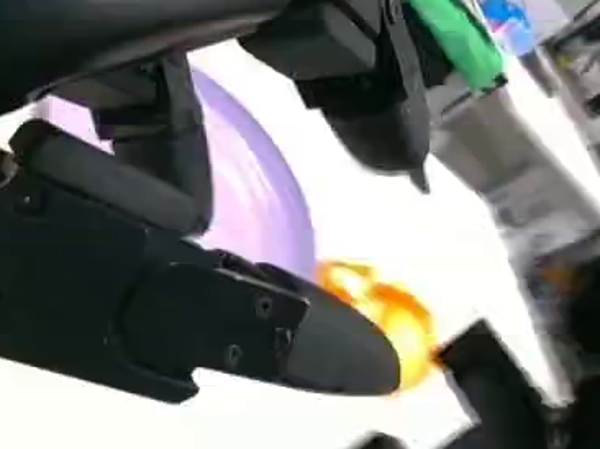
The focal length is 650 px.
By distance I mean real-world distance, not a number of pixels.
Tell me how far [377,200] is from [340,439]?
0.934 feet

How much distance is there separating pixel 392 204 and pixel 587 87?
256.1cm

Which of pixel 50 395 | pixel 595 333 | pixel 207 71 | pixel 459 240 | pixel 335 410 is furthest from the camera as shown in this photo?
pixel 595 333

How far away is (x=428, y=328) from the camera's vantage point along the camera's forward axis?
1.549 feet

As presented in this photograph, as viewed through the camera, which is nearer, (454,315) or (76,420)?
(76,420)

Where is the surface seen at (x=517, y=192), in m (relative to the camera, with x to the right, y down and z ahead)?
(0.481, -0.072, 1.426)

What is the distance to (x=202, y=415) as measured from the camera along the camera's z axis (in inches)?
12.84

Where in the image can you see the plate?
(266, 185)

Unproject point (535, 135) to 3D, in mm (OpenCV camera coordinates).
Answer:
(449, -171, 1218)

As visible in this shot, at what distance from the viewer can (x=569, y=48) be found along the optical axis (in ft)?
8.730

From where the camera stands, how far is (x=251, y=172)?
1.486 feet

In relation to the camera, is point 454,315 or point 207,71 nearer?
point 207,71

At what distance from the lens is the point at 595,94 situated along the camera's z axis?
9.365ft

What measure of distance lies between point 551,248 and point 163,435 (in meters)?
2.679

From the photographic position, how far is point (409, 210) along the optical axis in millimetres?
681

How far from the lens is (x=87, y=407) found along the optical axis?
279 millimetres

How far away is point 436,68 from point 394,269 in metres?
0.579

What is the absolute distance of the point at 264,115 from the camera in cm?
54.3
